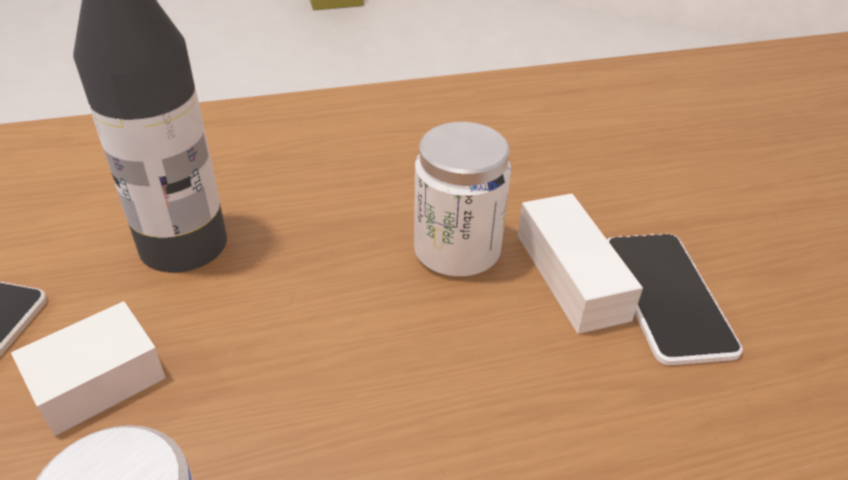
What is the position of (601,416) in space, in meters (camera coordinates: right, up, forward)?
(0.125, -0.125, 0.502)

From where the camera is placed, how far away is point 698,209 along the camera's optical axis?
26.77 inches

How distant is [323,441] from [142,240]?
234 millimetres

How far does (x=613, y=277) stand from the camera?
551 mm

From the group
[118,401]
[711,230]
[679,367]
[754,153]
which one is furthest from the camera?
[754,153]

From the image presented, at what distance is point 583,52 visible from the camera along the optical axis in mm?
2287

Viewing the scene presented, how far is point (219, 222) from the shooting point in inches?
23.86

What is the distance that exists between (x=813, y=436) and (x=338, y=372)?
33.7 cm

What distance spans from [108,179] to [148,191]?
0.598 feet

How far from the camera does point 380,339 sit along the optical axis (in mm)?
550

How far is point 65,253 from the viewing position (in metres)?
0.61

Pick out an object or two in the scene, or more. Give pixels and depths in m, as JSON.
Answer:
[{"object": "jar", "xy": [460, 198], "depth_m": 0.541}]

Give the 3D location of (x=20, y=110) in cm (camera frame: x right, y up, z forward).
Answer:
(-110.8, 35.6, 195.1)

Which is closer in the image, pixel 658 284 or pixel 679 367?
pixel 679 367

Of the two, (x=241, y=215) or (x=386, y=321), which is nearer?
(x=386, y=321)

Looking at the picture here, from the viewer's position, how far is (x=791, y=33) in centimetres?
233.0

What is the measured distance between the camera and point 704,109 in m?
0.82

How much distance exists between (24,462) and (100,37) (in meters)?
0.28
